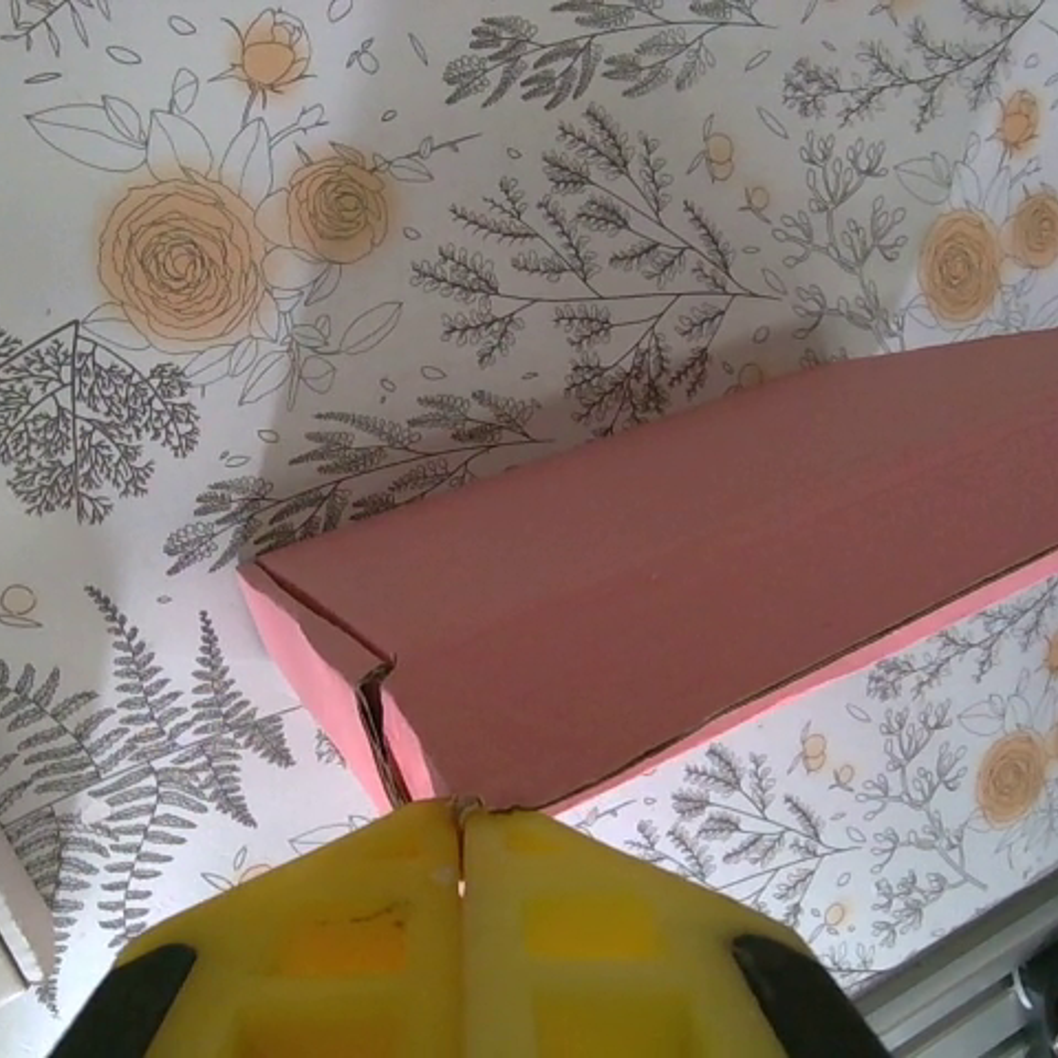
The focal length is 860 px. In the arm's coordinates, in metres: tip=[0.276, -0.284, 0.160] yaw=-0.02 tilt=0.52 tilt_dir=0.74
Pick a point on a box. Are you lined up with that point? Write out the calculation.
Box: at (728, 554)
Where the gripper would land: (375, 747)
Gap right in the image ~ 0.057 m
Gap up in the image ~ 0.026 m
Image right, in the arm's axes = (cos(yaw), sin(yaw)) = (cos(-0.02), sin(-0.02)) = (1.000, -0.020)
Image up, in the arm's axes = (-sin(yaw), cos(yaw)) = (0.020, 1.000)
Move = gap right * image right + gap up * image up = 0.057 * (1.000, -0.020) + 0.026 * (0.020, 1.000) = (0.058, 0.025) m
Goal = tip + move = (0.276, -0.284) + (0.058, 0.025) = (0.334, -0.259) m
Distance to move = sqrt(0.058**2 + 0.025**2) = 0.063 m
Lined up (within 0.02 m)? 0.063 >= 0.02, so no
